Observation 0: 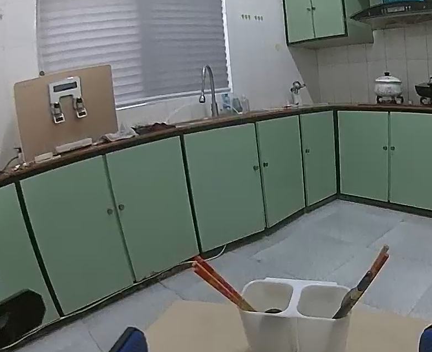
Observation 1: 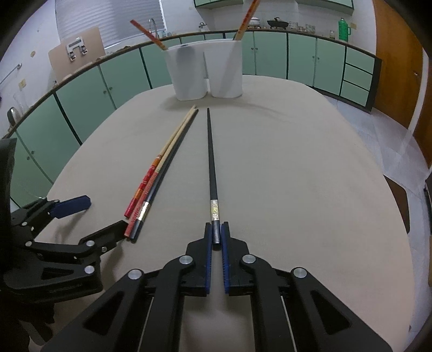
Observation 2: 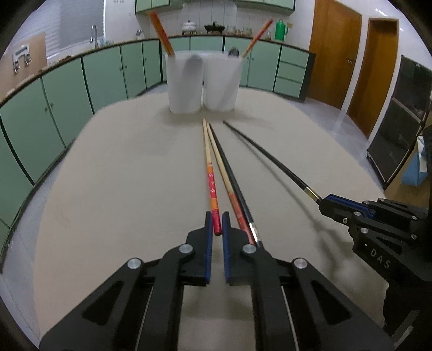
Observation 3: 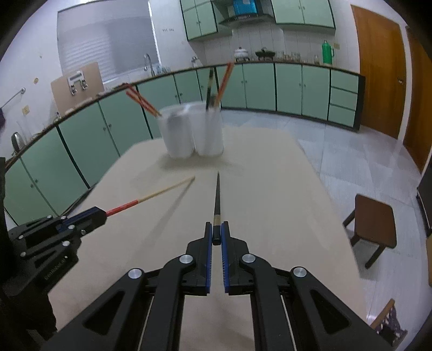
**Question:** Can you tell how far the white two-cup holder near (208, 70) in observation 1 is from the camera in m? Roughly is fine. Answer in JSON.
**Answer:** {"estimate_m": 0.3}

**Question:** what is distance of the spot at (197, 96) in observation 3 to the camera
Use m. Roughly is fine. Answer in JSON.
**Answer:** {"estimate_m": 2.1}

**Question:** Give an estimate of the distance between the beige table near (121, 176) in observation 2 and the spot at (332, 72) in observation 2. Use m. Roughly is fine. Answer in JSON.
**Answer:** {"estimate_m": 3.1}

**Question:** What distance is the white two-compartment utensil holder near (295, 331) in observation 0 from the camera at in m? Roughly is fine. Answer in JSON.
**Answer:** {"estimate_m": 0.4}

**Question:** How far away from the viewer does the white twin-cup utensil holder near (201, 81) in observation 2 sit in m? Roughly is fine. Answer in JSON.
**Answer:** {"estimate_m": 0.3}

